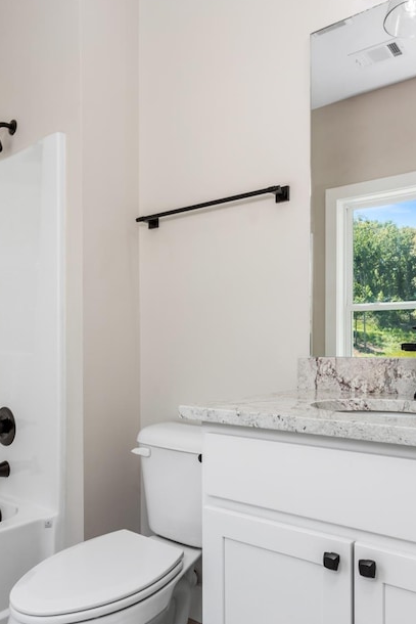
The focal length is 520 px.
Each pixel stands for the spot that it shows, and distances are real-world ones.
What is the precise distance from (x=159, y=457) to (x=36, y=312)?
796mm

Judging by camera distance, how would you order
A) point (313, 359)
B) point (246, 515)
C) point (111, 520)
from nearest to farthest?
point (246, 515) < point (313, 359) < point (111, 520)

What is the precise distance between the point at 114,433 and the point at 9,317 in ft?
2.22

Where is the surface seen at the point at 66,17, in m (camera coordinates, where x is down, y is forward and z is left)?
(-1.09, 2.09, 0.52)

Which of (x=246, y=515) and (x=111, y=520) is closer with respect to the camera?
(x=246, y=515)

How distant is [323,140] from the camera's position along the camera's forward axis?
64.8 inches

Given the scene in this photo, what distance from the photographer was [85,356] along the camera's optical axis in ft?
6.41

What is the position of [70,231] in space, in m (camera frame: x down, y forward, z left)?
(-0.29, 2.01, 0.51)

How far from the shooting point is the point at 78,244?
1988 mm

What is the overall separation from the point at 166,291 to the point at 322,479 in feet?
4.12

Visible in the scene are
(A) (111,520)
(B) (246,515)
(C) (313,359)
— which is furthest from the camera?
(A) (111,520)

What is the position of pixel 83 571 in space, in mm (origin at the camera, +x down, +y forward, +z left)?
(703, 1364, 338)

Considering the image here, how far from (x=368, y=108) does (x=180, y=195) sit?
774 millimetres

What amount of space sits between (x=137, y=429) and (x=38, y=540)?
1.81 ft

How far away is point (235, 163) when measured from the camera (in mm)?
1874

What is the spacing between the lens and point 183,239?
204cm

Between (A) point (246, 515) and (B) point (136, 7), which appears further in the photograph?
(B) point (136, 7)

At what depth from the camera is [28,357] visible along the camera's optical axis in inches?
83.7

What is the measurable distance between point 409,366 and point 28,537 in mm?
1481

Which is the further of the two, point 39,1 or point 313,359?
point 39,1

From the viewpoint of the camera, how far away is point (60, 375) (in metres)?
1.97

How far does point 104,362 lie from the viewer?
6.63 ft

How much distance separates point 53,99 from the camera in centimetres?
213
